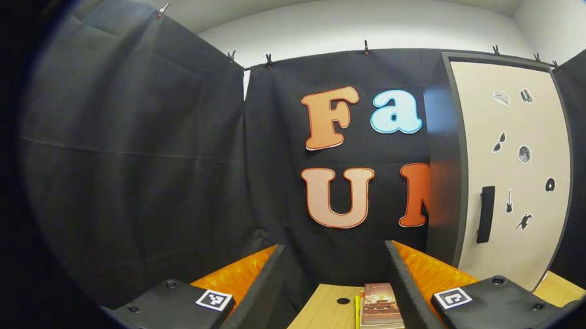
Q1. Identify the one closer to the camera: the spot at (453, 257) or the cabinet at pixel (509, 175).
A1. Comparing the spot at (453, 257) and the cabinet at pixel (509, 175), the smaller distance from the camera belongs to the cabinet at pixel (509, 175).

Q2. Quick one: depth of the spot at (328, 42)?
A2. The z-distance from the camera to the spot at (328, 42) is 121.8 cm.

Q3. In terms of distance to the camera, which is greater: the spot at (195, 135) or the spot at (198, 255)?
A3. As for the spot at (195, 135) and the spot at (198, 255), the farther away is the spot at (195, 135).

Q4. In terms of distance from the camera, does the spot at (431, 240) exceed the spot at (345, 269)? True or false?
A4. false

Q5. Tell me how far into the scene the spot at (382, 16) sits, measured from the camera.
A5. The camera is separated from the spot at (382, 16) by 110.8 cm.

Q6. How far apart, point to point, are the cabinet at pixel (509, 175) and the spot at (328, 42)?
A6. The vector from the cabinet at pixel (509, 175) to the spot at (328, 42) has a length of 141.0 cm.

